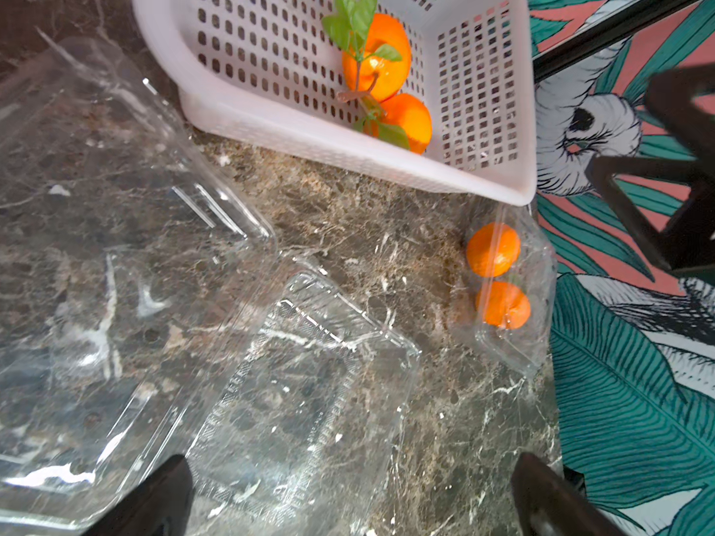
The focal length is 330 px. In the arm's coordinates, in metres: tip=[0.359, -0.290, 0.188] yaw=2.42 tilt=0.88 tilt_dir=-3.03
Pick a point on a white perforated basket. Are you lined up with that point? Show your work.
White perforated basket: at (247, 54)
Spot straight below the gripper: (193, 391)
Error right in the image ≈ 0.021 m
Error up in the image ≈ 0.237 m
Image right, in the arm's axes = (cos(yaw), sin(yaw)) = (cos(2.42), sin(2.42)) = (-0.751, 0.661)
Image up, in the arm's axes = (-sin(yaw), cos(yaw)) = (-0.661, -0.751)
Move = error right · image right + error up · image up = 0.021 · (-0.751, 0.661) + 0.237 · (-0.661, -0.751) = (-0.172, -0.164) m
Goal = tip + move = (0.359, -0.290) + (-0.172, -0.164) = (0.187, -0.454) m
Distance to move = √((-0.172)² + (-0.164)²) = 0.238 m
Lined up (within 0.02 m)? 0.238 ≥ 0.02, so no
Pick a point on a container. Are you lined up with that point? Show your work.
Container: at (110, 330)
Spot straight below the gripper: (193, 391)
Error right in the image ≈ -0.049 m
Error up in the image ≈ 0.038 m
Image right, in the arm's axes = (cos(yaw), sin(yaw)) = (cos(2.42), sin(2.42)) = (-0.751, 0.661)
Image up, in the arm's axes = (-sin(yaw), cos(yaw)) = (-0.661, -0.751)
Move = error right · image right + error up · image up = -0.049 · (-0.751, 0.661) + 0.038 · (-0.661, -0.751) = (0.012, -0.061) m
Goal = tip + move = (0.359, -0.290) + (0.012, -0.061) = (0.371, -0.351) m
Distance to move = √(0.012² + (-0.061)²) = 0.062 m
Lined up (within 0.02 m)? 0.062 ≥ 0.02, so no
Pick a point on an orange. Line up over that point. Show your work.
Orange: at (490, 265)
Spot straight below the gripper: (193, 391)
Error right in the image ≈ 0.297 m
Error up in the image ≈ 0.109 m
Image right, in the arm's axes = (cos(yaw), sin(yaw)) = (cos(2.42), sin(2.42)) = (-0.751, 0.661)
Image up, in the arm's axes = (-sin(yaw), cos(yaw)) = (-0.661, -0.751)
Move = error right · image right + error up · image up = 0.297 · (-0.751, 0.661) + 0.109 · (-0.661, -0.751) = (-0.295, 0.114) m
Goal = tip + move = (0.359, -0.290) + (-0.295, 0.114) = (0.064, -0.176) m
Distance to move = √((-0.295)² + 0.114²) = 0.316 m
Already lined up (within 0.02 m)? 0.316 ≥ 0.02, so no
